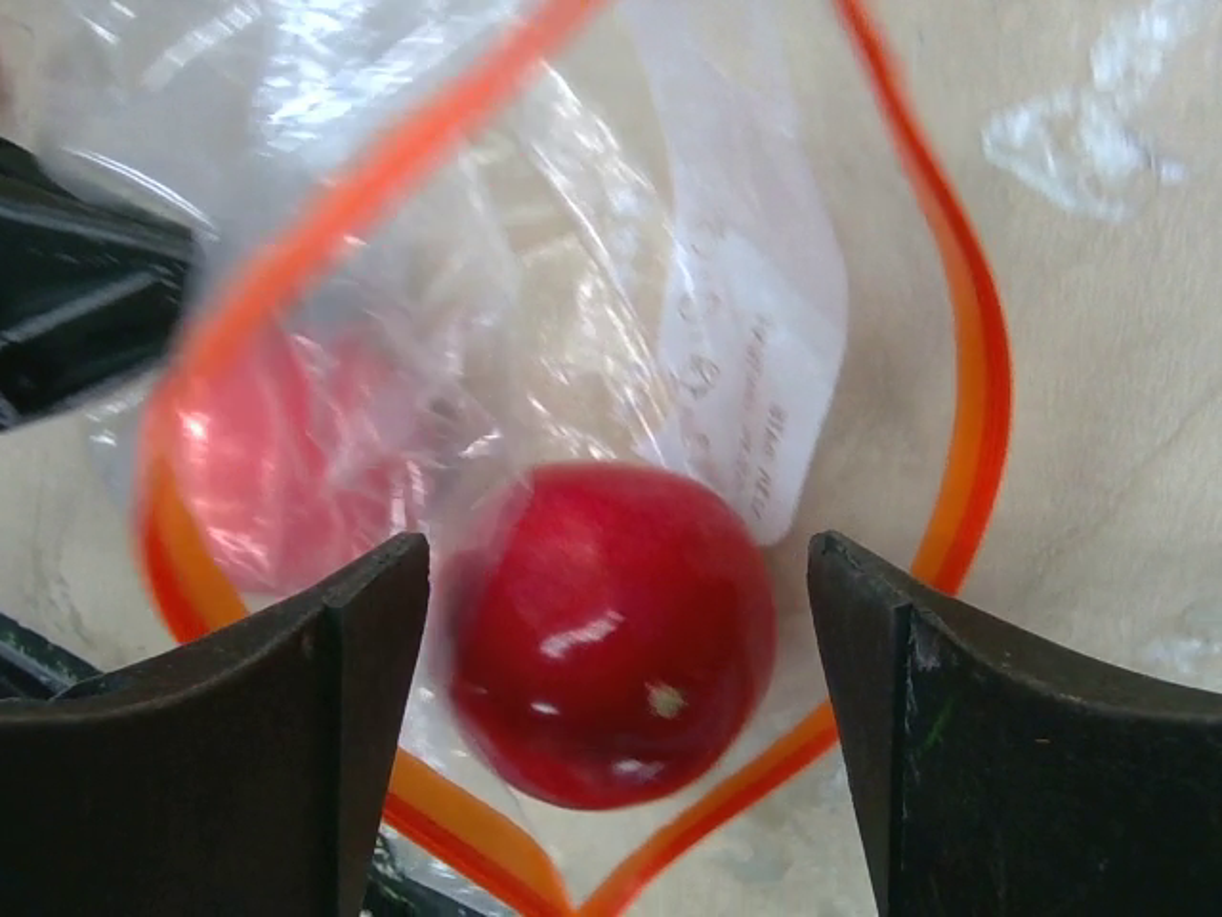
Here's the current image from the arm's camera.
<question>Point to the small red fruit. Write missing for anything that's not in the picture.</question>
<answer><611, 631></answer>
